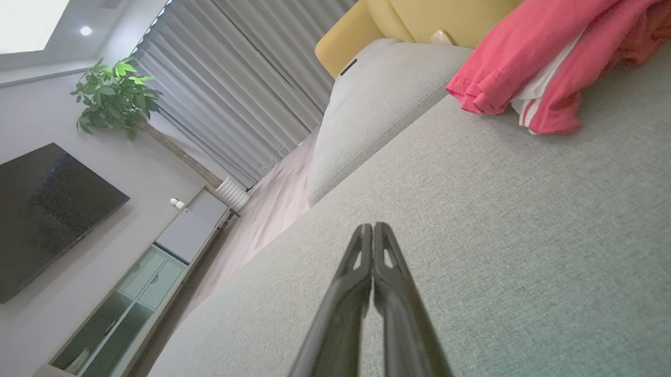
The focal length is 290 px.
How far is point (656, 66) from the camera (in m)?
0.192
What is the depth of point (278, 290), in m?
0.341
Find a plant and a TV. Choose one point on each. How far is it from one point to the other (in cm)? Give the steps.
Plant: pixel (114, 93), depth ~ 262.0 cm
TV: pixel (57, 199), depth ~ 204.9 cm
Difference across the image ~ 102.4 cm
Depth difference = 262.0 - 204.9 = 57.1 cm
Distance = sqrt(difference across the image**2 + depth difference**2) = sqrt(102.4**2 + 57.1**2) = 117.2 cm
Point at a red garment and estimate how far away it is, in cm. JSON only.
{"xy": [632, 10], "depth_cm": 17.2}
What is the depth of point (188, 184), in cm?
337.5
